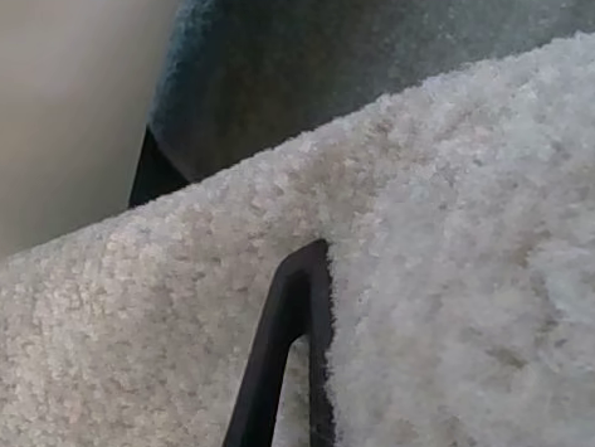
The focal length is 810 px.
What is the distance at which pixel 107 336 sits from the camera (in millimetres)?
155

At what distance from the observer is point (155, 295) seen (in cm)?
14.8

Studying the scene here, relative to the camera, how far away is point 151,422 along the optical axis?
5.82 inches

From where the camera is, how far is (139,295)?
150 mm

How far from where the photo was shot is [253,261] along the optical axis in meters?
0.135

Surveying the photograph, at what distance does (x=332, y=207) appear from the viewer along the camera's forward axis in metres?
0.125

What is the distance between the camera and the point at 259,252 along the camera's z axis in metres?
0.134
